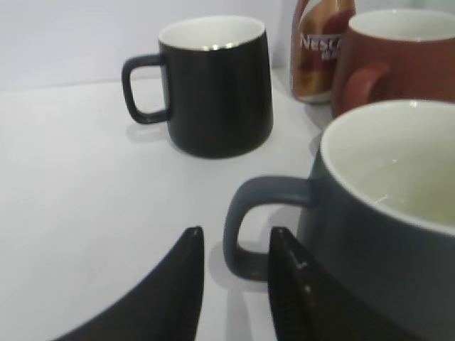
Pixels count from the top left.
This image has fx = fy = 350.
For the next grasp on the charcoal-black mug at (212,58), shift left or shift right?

Left

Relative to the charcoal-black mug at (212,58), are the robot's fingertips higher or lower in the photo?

Lower

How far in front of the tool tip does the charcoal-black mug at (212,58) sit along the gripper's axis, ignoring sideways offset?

5.5 inches

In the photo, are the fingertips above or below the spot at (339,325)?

Above

